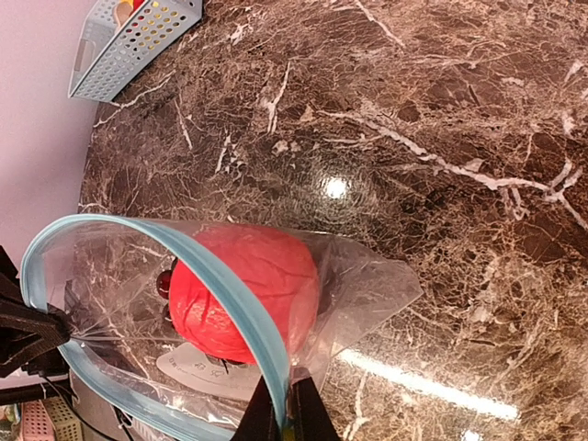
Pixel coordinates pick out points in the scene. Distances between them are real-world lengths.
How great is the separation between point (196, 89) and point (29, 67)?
0.440m

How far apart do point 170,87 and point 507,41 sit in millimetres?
379

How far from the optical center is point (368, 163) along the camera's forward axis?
0.219m

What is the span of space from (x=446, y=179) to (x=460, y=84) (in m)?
0.070

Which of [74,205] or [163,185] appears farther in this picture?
[74,205]

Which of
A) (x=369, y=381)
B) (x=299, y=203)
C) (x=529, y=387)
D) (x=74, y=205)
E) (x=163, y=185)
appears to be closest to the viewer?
(x=529, y=387)

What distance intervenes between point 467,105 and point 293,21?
18.5cm

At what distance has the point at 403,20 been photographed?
204 millimetres

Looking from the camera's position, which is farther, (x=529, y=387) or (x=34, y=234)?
(x=34, y=234)

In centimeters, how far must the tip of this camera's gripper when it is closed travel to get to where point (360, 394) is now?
15.2

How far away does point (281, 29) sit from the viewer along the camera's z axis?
0.272m

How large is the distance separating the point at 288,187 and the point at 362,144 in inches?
2.80

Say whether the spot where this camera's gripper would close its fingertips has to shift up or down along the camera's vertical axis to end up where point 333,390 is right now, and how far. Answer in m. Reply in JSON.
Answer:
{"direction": "down", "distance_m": 0.082}

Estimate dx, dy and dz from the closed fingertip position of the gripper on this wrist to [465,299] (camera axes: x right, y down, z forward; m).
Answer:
(0.115, -0.002, 0.082)

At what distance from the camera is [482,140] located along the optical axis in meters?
0.173

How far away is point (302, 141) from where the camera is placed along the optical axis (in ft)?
0.827

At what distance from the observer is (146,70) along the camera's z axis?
0.422m

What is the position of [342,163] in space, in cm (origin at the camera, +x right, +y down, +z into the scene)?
(4.3, -4.3, 23.1)

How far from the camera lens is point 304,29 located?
0.842 feet

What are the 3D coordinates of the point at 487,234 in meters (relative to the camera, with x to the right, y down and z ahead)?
(0.127, 0.009, 0.170)

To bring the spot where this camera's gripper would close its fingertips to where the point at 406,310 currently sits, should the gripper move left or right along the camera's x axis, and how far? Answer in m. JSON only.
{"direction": "right", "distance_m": 0.082}

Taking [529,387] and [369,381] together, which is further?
[369,381]

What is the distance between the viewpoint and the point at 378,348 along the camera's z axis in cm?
20.6

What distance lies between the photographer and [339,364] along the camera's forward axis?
0.222 meters

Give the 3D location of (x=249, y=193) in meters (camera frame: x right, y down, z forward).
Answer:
(-0.032, -0.025, 0.282)

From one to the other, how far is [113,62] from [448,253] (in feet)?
1.608

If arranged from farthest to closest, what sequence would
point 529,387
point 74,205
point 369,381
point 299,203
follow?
point 74,205, point 299,203, point 369,381, point 529,387
